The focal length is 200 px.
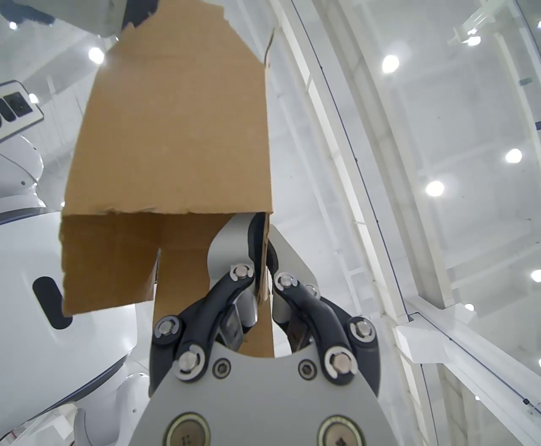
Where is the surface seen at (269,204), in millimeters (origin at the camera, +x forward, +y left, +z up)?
(99, -3, 12)

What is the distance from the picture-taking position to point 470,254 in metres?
3.449

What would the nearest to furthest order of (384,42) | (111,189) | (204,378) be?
(204,378) → (111,189) → (384,42)

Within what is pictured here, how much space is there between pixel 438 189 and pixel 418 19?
112.75 inches

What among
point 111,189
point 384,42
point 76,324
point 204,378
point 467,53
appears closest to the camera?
point 204,378

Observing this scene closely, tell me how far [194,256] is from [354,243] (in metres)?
5.187

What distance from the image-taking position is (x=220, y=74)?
12.0cm

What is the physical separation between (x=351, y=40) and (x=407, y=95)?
1781 millimetres

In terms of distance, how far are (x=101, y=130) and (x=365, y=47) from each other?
17.187 ft

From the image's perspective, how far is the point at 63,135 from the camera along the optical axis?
14.058 feet

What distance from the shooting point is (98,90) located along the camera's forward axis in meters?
0.111

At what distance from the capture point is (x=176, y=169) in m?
0.105

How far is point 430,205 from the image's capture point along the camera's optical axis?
3.645 m

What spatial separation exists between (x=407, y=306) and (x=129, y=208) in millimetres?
5986

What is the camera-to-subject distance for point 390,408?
479.8 cm

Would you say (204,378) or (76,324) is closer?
(204,378)

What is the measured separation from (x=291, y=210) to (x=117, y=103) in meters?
4.862

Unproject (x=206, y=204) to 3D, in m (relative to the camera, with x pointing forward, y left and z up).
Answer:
(0.102, 0.029, 0.012)

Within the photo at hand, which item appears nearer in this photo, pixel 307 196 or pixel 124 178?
pixel 124 178

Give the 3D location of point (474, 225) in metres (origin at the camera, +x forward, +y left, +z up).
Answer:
(3.327, -3.709, 0.055)

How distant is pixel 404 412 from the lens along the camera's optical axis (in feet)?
15.556

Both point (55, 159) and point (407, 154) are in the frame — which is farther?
point (55, 159)

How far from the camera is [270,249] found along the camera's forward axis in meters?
0.110
